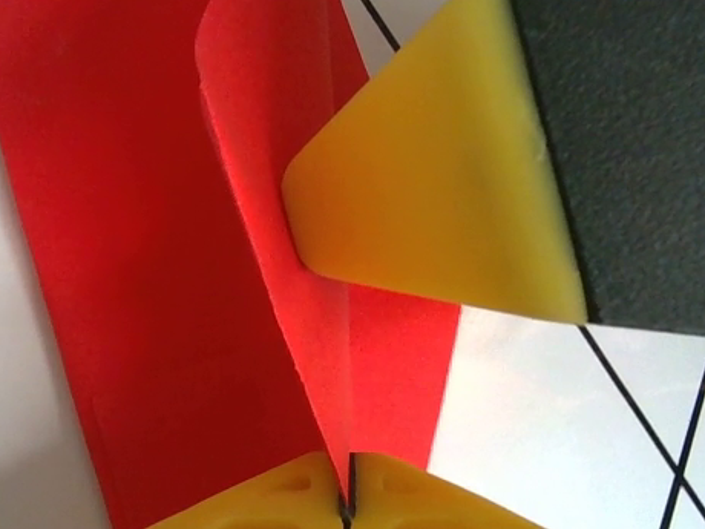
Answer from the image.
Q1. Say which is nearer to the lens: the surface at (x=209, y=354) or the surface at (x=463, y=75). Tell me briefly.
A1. The surface at (x=463, y=75), by the look of it.

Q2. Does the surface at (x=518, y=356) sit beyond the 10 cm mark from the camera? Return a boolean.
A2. True

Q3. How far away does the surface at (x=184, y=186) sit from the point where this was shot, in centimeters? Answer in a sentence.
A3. The surface at (x=184, y=186) sits about 11.7 cm away.

